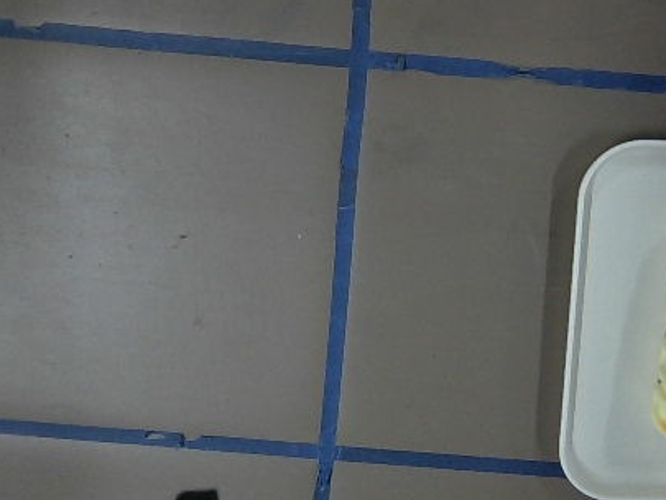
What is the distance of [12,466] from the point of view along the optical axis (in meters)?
0.494

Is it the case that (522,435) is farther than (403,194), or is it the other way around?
(522,435)

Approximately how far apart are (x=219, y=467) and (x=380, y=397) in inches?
4.34

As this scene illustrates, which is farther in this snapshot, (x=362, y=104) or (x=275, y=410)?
(x=275, y=410)

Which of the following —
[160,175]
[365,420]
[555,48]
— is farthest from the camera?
[365,420]

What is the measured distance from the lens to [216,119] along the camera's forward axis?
432 mm

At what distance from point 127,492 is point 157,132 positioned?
0.743 feet

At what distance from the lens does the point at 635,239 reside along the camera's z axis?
0.431 meters

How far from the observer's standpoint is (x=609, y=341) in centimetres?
44.7

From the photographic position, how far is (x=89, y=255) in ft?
1.498

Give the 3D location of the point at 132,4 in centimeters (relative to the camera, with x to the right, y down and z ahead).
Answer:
(-10.8, -13.3, 42.0)

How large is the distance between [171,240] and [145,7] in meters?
0.130

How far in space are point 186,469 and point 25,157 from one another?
21.0 centimetres

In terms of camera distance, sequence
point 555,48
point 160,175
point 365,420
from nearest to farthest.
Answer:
point 555,48
point 160,175
point 365,420

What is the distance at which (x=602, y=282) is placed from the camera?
43.8 centimetres

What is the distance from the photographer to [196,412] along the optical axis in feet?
1.563

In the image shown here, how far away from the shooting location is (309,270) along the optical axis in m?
0.450

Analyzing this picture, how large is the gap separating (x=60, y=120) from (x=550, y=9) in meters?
0.278

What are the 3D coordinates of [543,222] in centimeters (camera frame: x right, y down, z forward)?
(12.1, -1.6, 43.4)

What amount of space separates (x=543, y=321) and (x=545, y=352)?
20 mm

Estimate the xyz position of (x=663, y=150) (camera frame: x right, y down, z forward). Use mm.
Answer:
(185, -56, 416)

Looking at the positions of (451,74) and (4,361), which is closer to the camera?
(451,74)

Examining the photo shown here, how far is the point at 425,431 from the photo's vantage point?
46.9 cm
